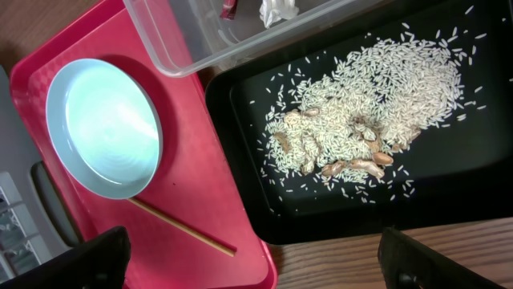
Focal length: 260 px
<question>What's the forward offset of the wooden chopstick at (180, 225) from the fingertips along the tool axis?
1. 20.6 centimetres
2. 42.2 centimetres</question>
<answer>1.</answer>
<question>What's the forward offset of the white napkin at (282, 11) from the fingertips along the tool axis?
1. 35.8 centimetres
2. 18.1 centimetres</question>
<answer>2.</answer>
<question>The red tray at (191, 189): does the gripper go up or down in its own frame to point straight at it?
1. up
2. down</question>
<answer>2.</answer>
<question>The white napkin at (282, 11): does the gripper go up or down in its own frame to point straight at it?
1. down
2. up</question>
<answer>2.</answer>
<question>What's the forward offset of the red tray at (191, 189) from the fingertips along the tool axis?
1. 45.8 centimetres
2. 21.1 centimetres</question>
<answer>2.</answer>
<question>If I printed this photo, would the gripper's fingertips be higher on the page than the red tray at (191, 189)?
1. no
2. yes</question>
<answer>1.</answer>
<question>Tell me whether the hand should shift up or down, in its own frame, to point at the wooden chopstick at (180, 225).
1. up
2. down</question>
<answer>2.</answer>
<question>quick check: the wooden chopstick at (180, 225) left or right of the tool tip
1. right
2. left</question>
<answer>2.</answer>
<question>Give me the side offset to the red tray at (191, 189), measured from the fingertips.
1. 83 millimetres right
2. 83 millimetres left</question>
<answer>2.</answer>
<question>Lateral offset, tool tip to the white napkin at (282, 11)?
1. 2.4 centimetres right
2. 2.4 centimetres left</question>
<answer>1.</answer>
